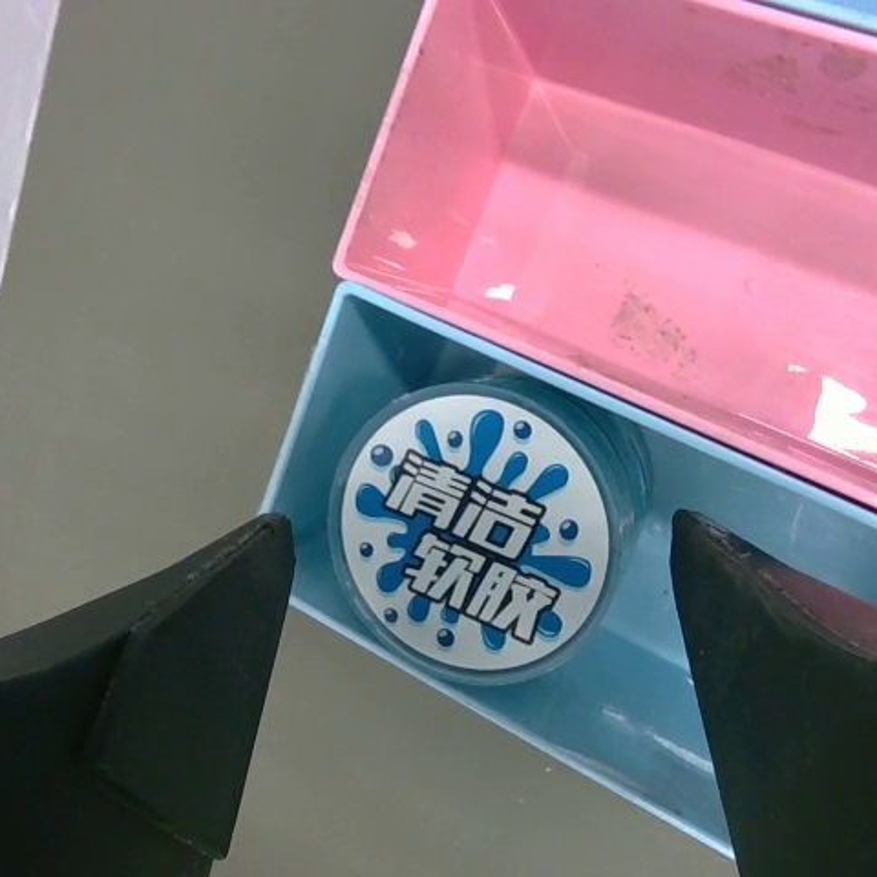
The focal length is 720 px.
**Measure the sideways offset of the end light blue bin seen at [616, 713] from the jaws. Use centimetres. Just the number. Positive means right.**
3.4

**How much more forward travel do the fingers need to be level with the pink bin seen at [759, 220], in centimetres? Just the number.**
8.7

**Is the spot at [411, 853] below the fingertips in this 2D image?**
yes

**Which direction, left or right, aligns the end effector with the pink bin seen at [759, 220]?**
right

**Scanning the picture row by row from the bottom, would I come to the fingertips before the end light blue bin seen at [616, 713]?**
no

